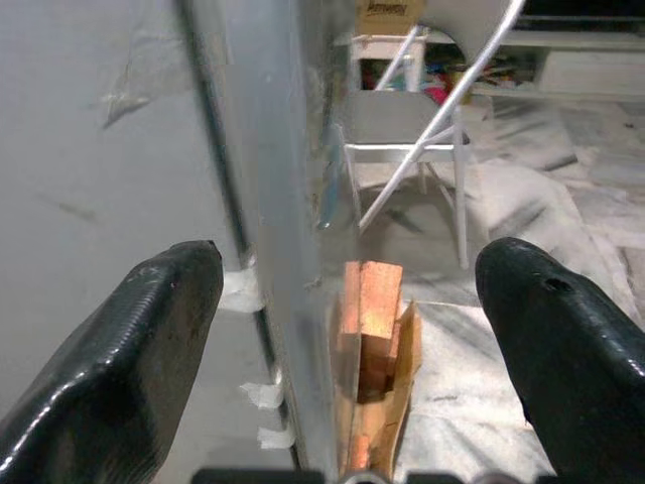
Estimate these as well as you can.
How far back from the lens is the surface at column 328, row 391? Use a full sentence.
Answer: From where the picture was taken, the surface at column 328, row 391 is about 33.0 centimeters away.
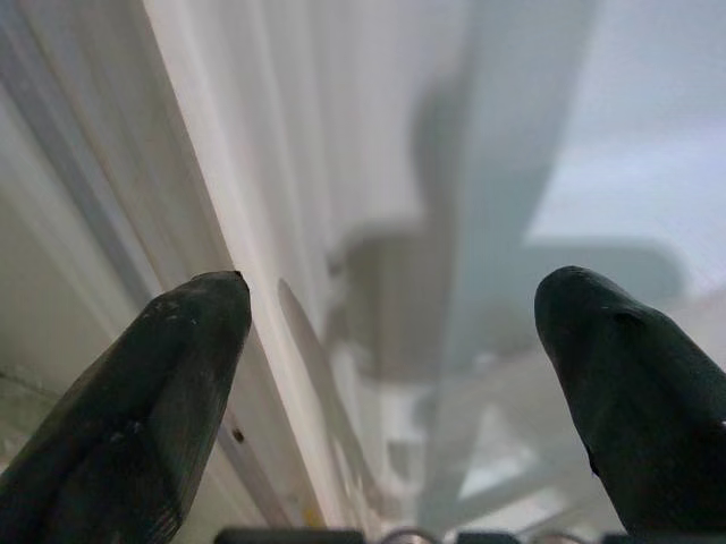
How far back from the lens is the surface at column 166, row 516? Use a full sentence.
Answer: From where the picture was taken, the surface at column 166, row 516 is about 7.0 centimeters away.
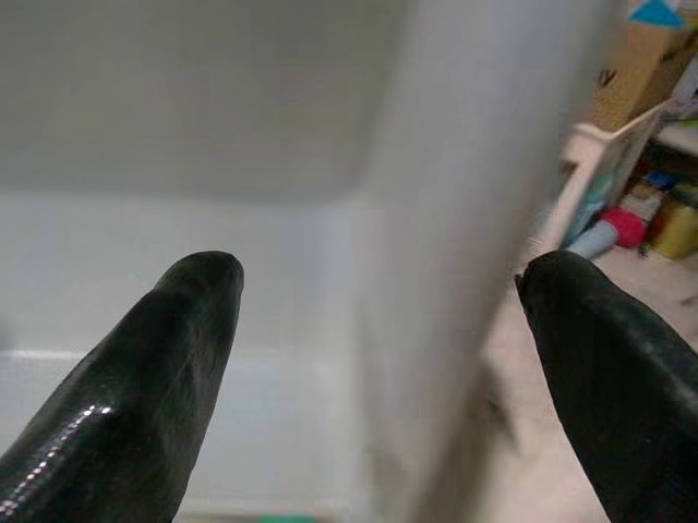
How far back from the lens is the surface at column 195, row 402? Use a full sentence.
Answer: From where the picture was taken, the surface at column 195, row 402 is about 7.4 centimeters away.
